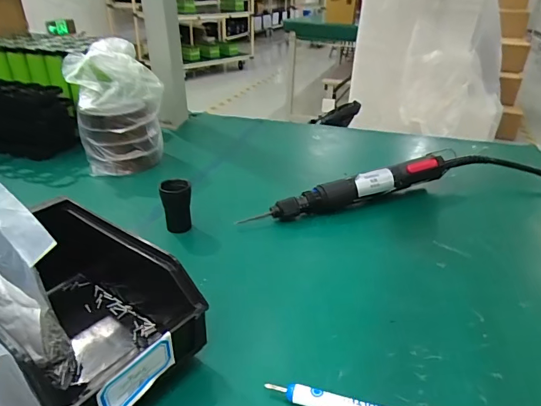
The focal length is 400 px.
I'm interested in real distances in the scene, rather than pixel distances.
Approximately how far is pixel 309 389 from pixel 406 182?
0.317 meters

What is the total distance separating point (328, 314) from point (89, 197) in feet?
1.114

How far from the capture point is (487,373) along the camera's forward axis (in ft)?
0.916

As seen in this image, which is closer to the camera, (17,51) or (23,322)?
(23,322)

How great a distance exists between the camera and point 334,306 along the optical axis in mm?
344

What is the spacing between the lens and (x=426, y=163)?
0.497m

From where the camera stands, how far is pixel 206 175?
580mm

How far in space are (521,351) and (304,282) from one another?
174 mm

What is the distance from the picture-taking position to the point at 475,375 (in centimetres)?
27.9

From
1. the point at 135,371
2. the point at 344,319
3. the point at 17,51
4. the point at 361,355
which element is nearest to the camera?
the point at 135,371

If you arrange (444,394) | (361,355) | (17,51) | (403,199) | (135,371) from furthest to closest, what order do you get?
(17,51) > (403,199) > (361,355) > (444,394) > (135,371)

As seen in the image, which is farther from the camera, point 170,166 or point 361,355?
point 170,166

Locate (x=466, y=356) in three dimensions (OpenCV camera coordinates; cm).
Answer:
(14.1, 11.1, 29.3)

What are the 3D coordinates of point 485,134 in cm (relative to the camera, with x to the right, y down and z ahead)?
(126.4, -40.3, 237.9)

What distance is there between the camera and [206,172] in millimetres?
587

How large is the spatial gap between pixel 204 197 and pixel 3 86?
1.196 ft

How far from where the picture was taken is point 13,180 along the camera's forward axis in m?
0.551

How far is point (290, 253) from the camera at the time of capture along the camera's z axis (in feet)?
1.339

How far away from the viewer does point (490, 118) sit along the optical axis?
2.338m

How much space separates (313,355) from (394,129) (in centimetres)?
217.3

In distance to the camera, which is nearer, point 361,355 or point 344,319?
point 361,355

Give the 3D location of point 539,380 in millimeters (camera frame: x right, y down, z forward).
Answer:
(180, 119, 271)

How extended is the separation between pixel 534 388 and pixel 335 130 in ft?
1.779
